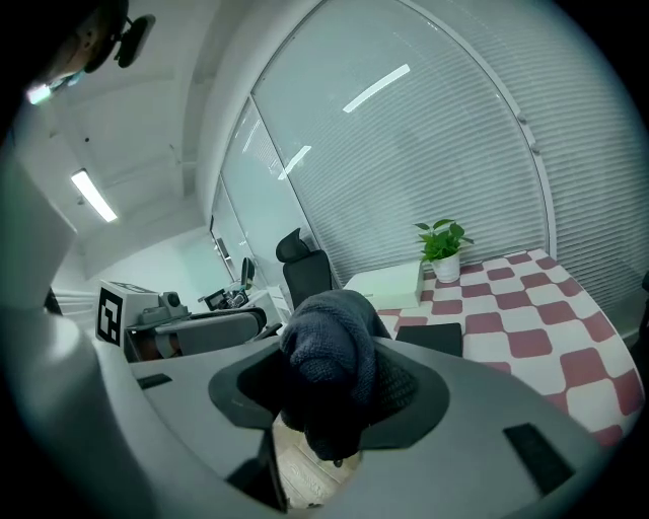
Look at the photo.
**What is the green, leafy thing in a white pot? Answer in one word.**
Plant

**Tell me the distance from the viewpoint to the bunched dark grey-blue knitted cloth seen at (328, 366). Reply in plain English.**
The camera is 66 mm from the bunched dark grey-blue knitted cloth seen at (328, 366).

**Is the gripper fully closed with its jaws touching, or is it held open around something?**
Held open around something

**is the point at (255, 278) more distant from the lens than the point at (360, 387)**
yep

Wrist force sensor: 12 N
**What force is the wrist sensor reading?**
The wrist force sensor is reading 12 N.

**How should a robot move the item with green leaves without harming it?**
Grip it gently by its pot, keep it upright and avoid squeezing the leaves.

